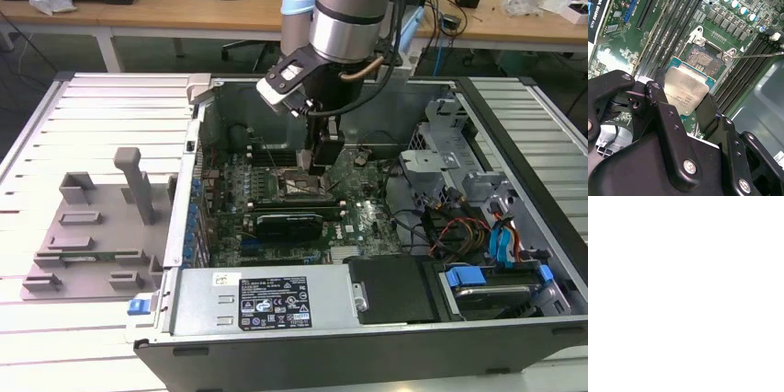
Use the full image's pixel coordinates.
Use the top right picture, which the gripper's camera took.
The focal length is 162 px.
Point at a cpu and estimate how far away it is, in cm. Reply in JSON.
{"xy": [684, 92], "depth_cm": 14.6}
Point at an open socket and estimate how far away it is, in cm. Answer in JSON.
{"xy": [706, 59], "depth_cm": 22.5}
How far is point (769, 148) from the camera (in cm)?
18.6
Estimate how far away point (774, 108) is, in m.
0.205
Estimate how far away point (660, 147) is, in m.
0.071
